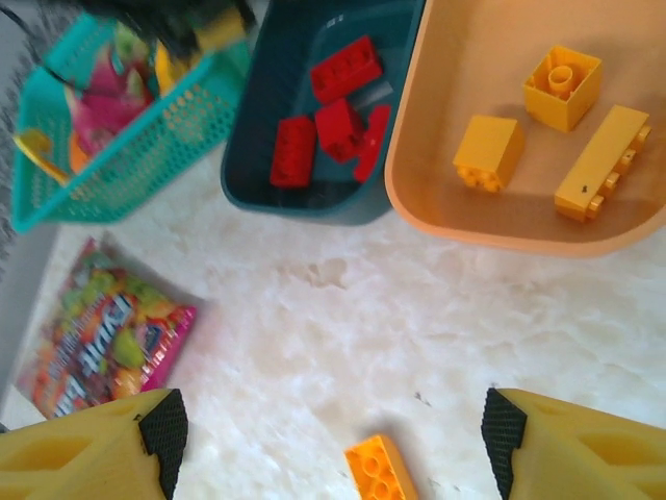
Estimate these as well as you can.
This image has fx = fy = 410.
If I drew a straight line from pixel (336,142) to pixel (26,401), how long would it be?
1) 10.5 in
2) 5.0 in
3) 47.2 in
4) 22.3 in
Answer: 4) 22.3 in
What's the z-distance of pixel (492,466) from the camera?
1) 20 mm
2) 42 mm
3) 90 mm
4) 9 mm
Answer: 3) 90 mm
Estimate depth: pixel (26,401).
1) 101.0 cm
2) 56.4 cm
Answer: 2) 56.4 cm
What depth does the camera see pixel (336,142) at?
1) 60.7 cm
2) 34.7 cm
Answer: 2) 34.7 cm
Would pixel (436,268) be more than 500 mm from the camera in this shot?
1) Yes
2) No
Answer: 2) No
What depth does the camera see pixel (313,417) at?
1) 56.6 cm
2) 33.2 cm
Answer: 2) 33.2 cm
